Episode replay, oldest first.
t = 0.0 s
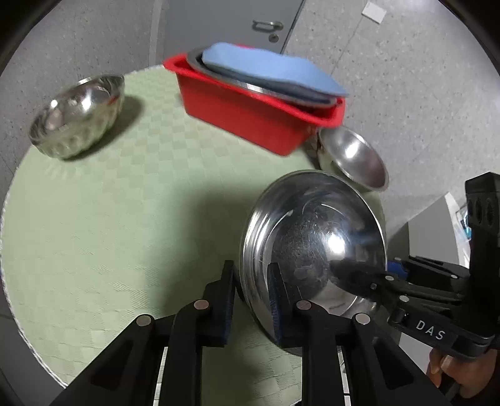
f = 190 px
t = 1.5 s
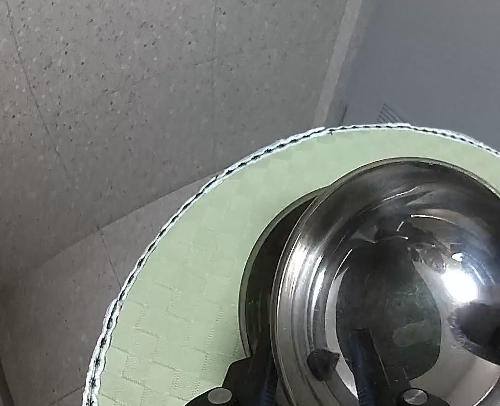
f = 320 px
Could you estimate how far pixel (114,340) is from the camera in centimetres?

17.3

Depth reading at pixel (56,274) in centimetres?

115.8

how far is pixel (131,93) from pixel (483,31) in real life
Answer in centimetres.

116.6

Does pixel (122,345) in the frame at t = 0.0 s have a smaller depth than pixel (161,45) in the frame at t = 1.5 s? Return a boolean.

true

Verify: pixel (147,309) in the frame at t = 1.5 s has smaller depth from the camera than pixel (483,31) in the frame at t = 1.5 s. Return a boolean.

true

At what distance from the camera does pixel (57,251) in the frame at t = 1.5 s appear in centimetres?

121.8

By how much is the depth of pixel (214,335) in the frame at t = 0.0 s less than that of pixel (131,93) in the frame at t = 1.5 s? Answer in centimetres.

90.5

